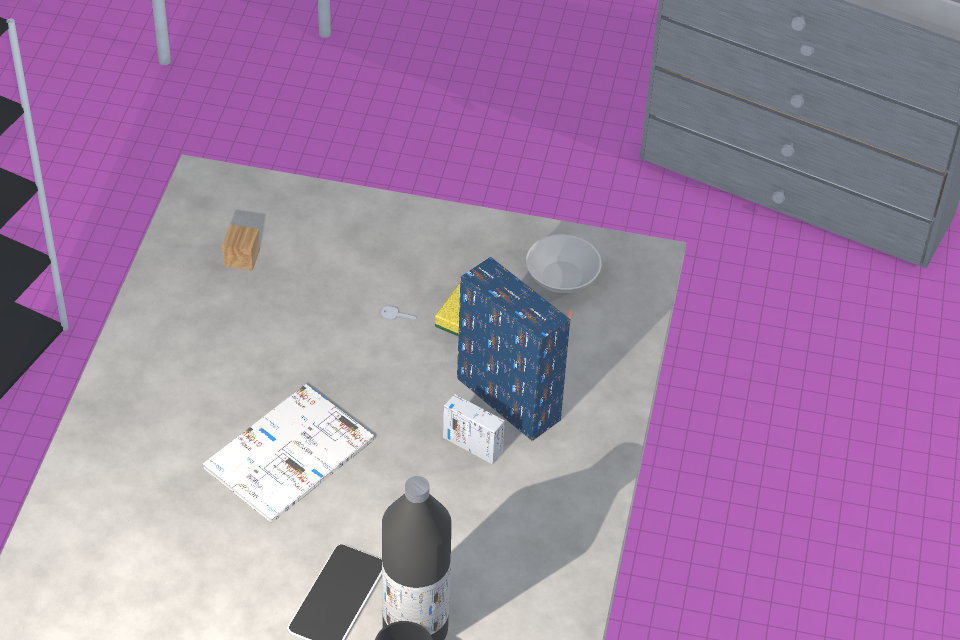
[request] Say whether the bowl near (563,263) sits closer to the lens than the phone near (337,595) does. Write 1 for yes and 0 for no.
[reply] 0
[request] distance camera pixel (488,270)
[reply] Around 2.91 m.
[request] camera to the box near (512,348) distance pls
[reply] Around 2.90 m.
